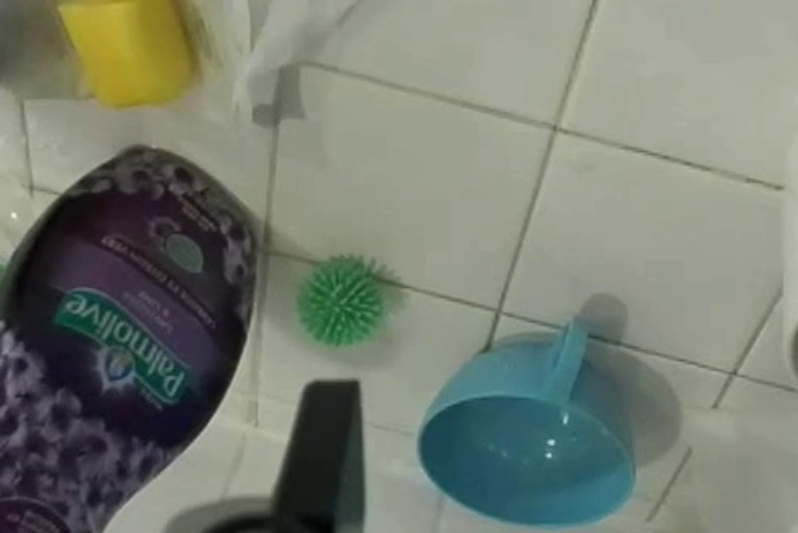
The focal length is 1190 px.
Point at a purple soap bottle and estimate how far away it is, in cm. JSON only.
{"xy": [112, 329], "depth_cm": 45.1}
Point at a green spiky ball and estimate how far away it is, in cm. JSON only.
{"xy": [342, 302], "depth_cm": 51.8}
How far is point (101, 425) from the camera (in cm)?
43.3
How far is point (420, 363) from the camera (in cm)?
57.7
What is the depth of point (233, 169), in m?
0.509
